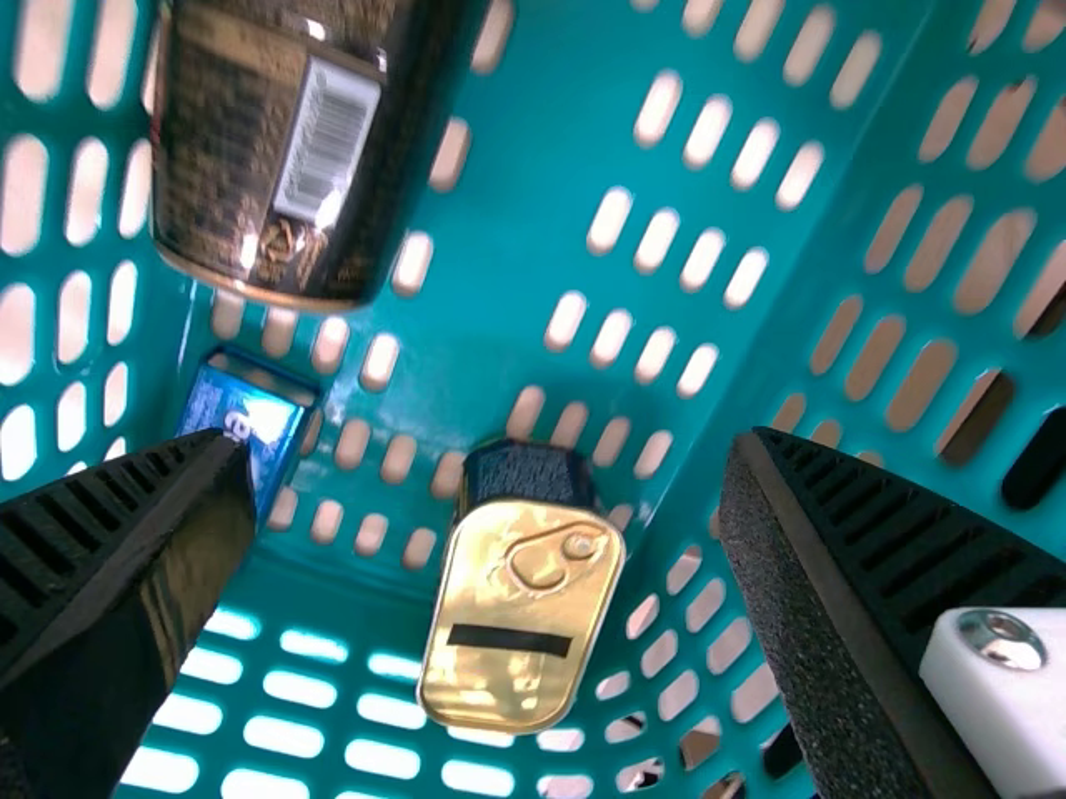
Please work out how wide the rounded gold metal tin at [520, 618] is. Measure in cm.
5.6cm.
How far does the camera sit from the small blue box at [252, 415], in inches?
8.4in.
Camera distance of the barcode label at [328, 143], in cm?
14.2cm.
